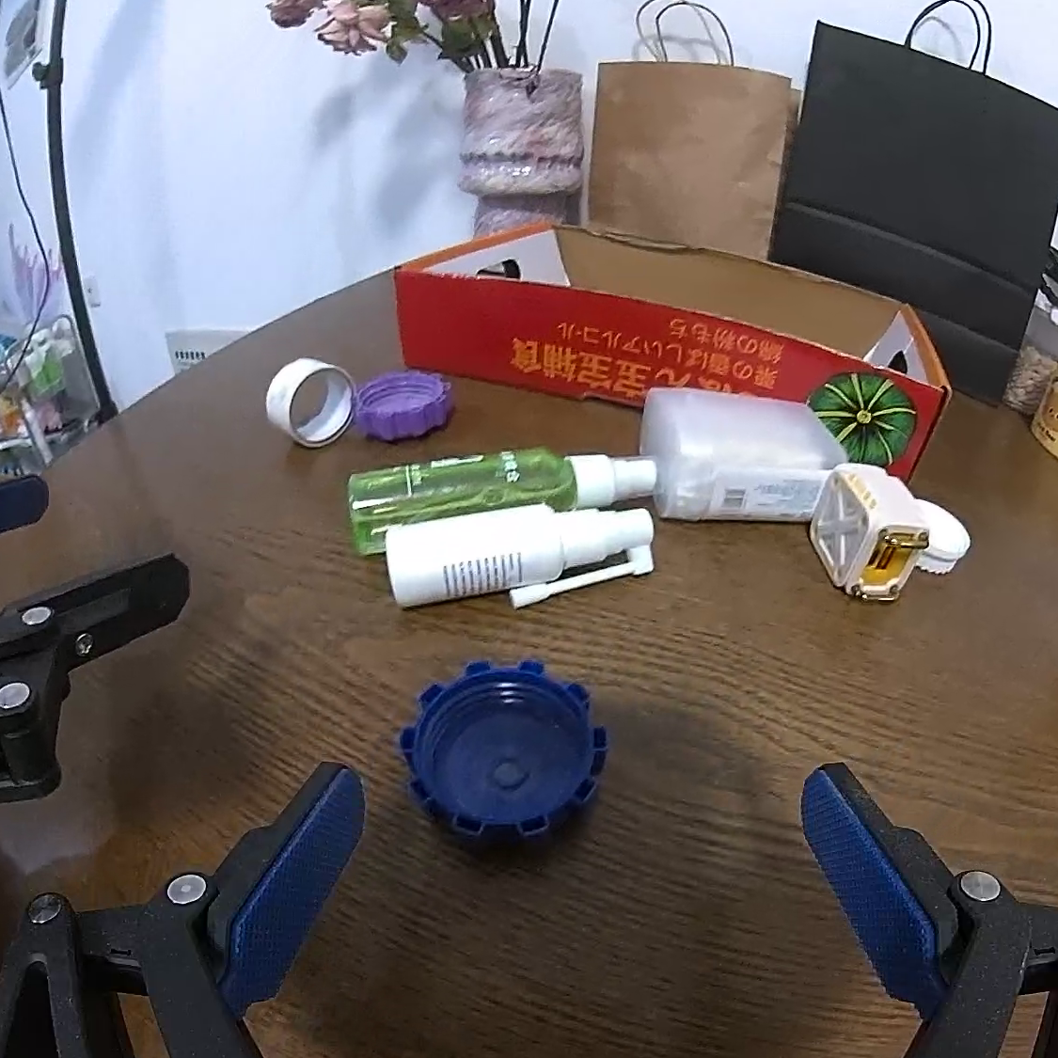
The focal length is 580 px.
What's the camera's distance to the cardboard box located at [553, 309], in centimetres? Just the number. 28
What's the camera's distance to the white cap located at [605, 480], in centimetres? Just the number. 23
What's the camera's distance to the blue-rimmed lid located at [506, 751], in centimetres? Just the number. 16
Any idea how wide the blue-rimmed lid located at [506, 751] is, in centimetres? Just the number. 5
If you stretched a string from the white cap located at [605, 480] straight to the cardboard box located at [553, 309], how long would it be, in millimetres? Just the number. 126
